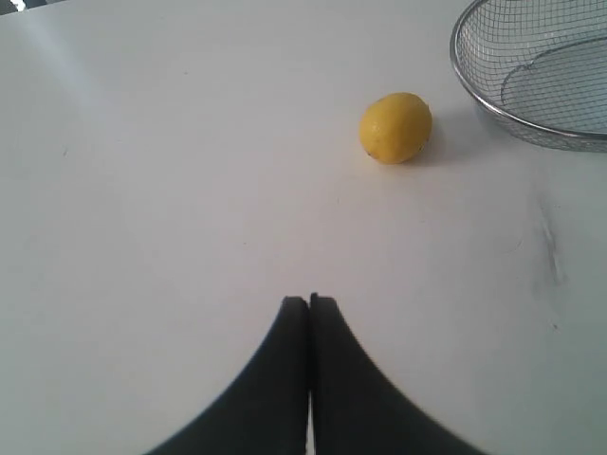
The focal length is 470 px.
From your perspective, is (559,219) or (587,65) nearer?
(559,219)

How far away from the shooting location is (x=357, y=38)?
0.52 metres

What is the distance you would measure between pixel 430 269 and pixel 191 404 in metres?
0.20

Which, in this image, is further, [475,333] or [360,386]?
[475,333]

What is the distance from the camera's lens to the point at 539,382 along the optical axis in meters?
0.30

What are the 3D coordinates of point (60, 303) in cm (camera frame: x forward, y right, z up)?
(38.5, -19.7, -8.0)

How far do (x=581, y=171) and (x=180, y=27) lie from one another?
0.47 m

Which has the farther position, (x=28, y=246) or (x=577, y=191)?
(x=28, y=246)

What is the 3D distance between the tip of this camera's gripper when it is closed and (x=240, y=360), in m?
0.23

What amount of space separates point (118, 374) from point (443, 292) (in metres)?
0.24

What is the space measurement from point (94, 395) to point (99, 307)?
6.9 centimetres

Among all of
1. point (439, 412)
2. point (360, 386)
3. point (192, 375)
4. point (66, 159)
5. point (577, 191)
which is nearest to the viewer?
point (360, 386)

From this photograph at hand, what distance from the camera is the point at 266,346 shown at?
0.09 m

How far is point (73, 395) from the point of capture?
0.34 meters

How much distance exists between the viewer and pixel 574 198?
36.8cm

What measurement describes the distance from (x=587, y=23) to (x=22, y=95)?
0.61 meters

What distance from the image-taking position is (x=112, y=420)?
0.33m

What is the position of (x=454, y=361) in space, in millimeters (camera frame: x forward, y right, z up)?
(313, 102, -103)

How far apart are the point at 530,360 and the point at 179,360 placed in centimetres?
24.1

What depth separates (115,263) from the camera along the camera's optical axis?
40.0 centimetres

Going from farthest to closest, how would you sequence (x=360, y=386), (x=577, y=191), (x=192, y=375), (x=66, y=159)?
1. (x=66, y=159)
2. (x=577, y=191)
3. (x=192, y=375)
4. (x=360, y=386)

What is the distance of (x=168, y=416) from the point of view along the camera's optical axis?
0.32m

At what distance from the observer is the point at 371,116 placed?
385 mm

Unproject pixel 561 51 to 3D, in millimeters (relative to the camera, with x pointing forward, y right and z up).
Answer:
(450, 248, 148)

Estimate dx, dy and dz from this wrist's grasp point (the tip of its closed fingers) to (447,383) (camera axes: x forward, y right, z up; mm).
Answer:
(187, 93, -83)

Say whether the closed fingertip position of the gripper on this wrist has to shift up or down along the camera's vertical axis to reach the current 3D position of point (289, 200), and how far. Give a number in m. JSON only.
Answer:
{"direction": "up", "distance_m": 0.037}

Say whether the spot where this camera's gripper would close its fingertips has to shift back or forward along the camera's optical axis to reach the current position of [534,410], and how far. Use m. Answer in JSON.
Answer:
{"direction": "forward", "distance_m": 0.170}
